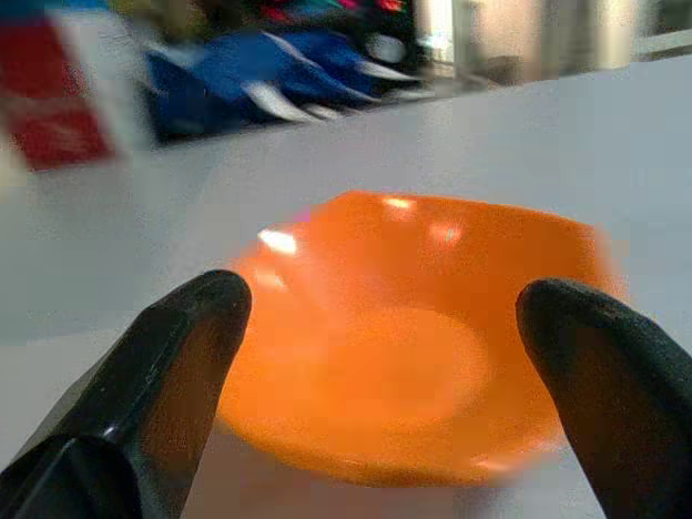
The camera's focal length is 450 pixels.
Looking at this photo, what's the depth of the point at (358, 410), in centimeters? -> 20.3
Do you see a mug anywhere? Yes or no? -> no
